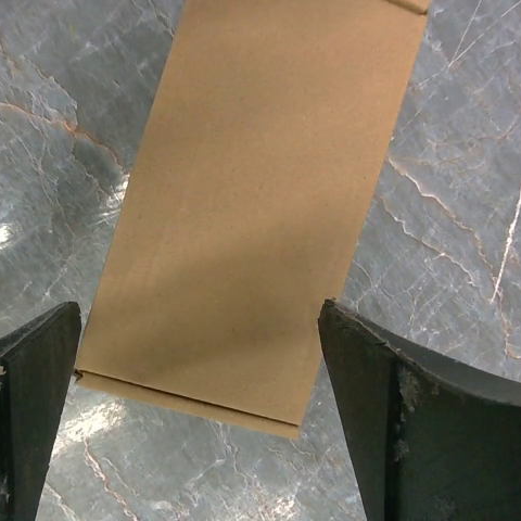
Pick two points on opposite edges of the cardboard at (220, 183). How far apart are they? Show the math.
Physical span ≈ 8.9 cm
Edge pixels: (138, 157), (360, 227)
Span in pixels = √((360 - 138)² + (227 - 157)²) = 233 px
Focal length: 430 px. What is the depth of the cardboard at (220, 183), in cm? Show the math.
Depth = focal length × physical span / span in pixels = 430 × 8.9 / 233 = 16.4 cm
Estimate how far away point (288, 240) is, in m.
0.161
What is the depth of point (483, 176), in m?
0.226
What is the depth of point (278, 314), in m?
0.162
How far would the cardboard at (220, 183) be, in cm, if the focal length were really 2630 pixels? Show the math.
Depth = focal length × physical span / span in pixels = 2630 × 8.9 / 233 = 100.5 cm
